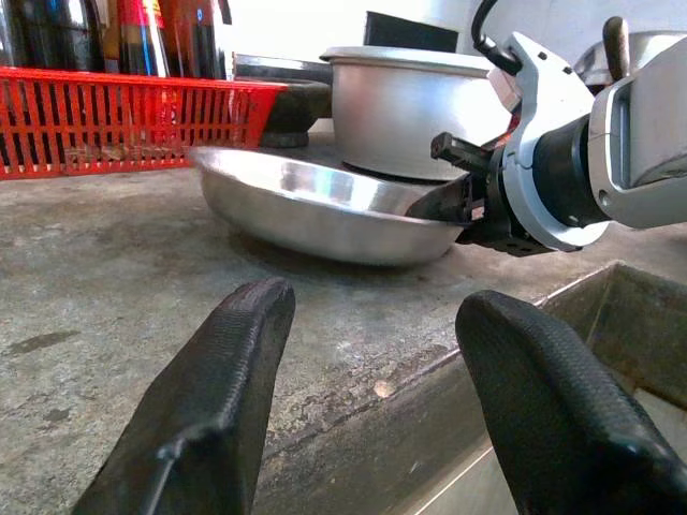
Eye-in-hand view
Please tell me the depth of point [34, 334] as seen from the camera.
[A] 33.3 cm
[B] 8.3 cm
[C] 66.7 cm
[D] 16.7 cm
D
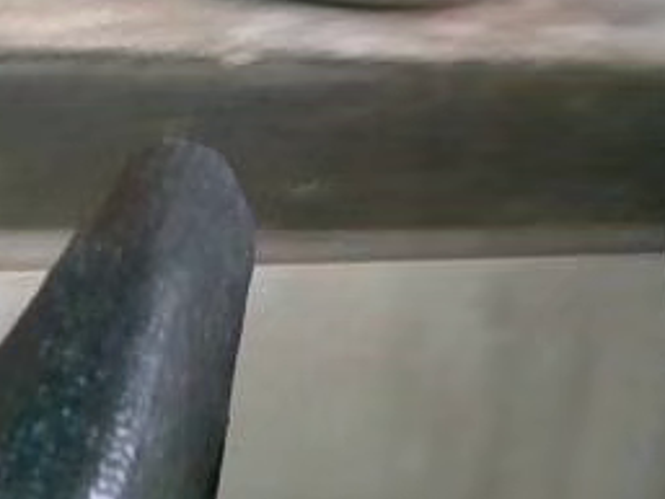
Please tell me the depth of point [298, 215] as seen from the camera.
[A] 4.8 cm
[B] 43.8 cm
[C] 21.0 cm
[D] 10.1 cm
B
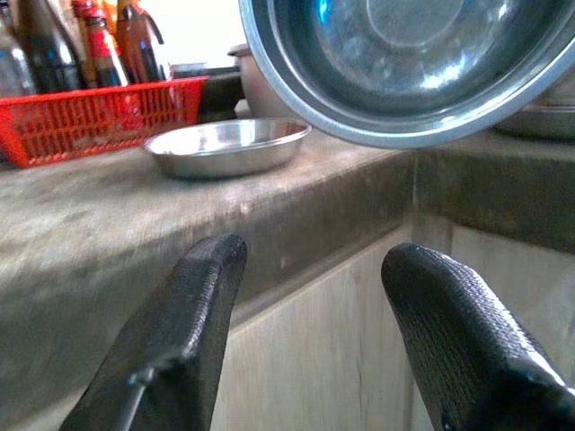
Please tell me the depth of point [91, 345] as seen from the camera.
[A] 2.0 cm
[B] 9.7 cm
[C] 21.4 cm
[D] 4.4 cm
C
